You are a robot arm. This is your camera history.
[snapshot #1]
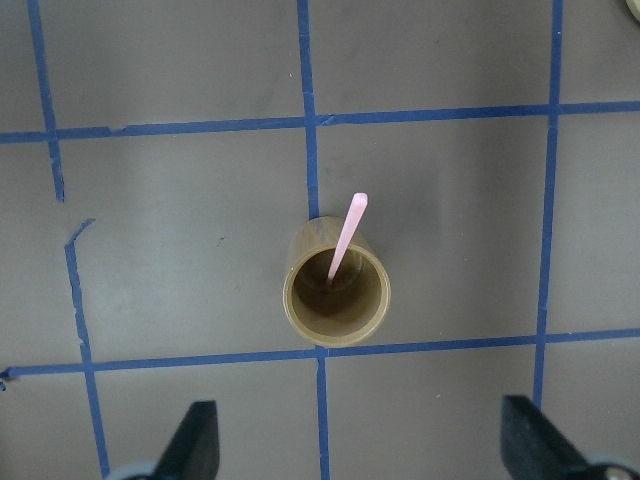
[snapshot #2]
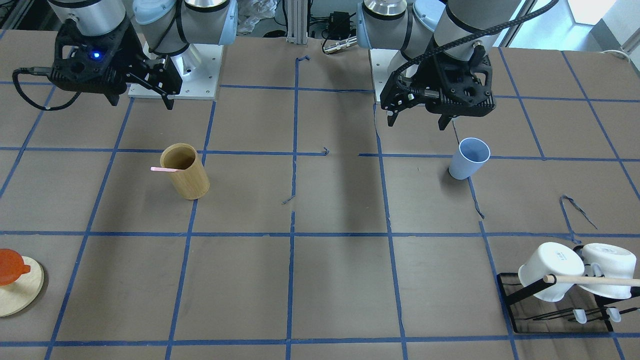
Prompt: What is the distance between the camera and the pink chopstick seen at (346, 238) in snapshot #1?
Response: ~311 mm

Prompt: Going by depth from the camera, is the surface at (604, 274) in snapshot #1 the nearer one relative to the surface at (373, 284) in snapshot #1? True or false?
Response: false

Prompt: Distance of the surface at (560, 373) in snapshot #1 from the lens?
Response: ~513 mm

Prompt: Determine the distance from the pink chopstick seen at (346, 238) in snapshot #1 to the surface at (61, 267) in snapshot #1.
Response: ~322 mm

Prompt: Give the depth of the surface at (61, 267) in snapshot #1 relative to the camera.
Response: ~468 mm

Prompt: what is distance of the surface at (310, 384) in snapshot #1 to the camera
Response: ~505 mm

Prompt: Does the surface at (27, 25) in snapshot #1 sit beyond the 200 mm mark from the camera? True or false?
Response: true

